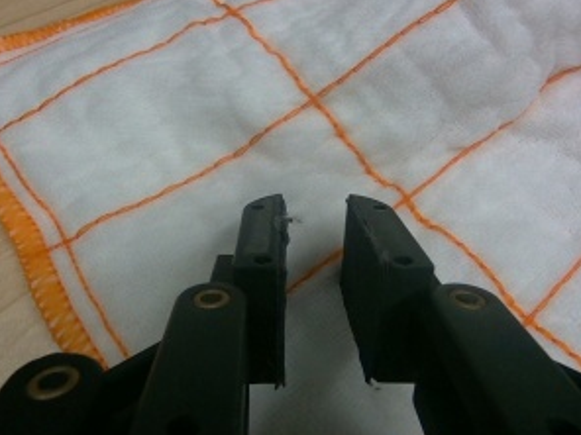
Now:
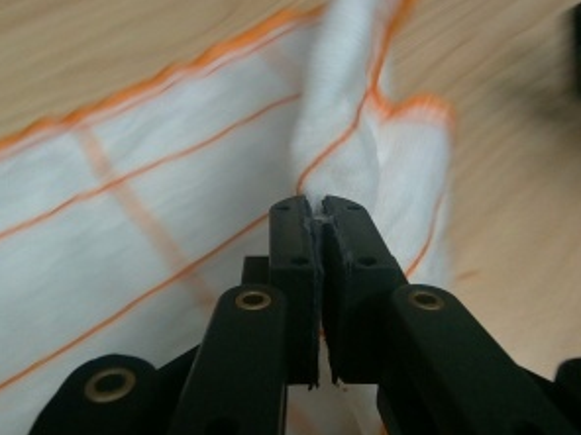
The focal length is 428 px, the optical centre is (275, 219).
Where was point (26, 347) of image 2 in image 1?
[154, 177]
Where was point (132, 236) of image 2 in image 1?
[252, 79]
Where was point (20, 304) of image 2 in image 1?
[145, 139]
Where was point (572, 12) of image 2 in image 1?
out of view
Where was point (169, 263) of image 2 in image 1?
[294, 104]
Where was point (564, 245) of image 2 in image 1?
out of view
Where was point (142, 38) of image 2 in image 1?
out of view
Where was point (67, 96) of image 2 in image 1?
out of view
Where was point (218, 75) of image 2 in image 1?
out of view
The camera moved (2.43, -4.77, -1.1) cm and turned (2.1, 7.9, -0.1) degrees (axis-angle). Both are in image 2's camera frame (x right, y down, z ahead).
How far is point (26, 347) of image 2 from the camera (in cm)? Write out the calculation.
Same point in image 1: (154, 177)
Lens distortion: small
Without the rotation = (154, 177) rotated by (-2.1, -7.9, 0.1) degrees = (88, 191)
Shift in y = 191 - 347 = -156 px
Pixels from centre = 191 - 219 = -28 px
Depth = (focal length · move down - pixels from centre · move ahead) / shift = (428 · (-4.77) - (-28) · (-1.1)) / (-156) = (-2041.56 - 30.8) / (-156) = -2072.36 / (-156) = 13.3 cm
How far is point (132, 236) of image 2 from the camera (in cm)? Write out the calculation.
Same point in image 1: (252, 79)
Lens distortion: small
Without the rotation = (252, 79) rotated by (-2.1, -7.9, 0.1) degrees = (193, 94)
Shift in y = 94 - 236 = -142 px
Pixels from centre = 94 - 219 = -125 px
Depth = (focal length · move down - pixels from centre · move ahead) / shift = (428 · (-4.77) - (-125) · (-1.1)) / (-142) = (-2041.56 - 137.5) / (-142) = -2179.06 / (-142) = 15.3 cm
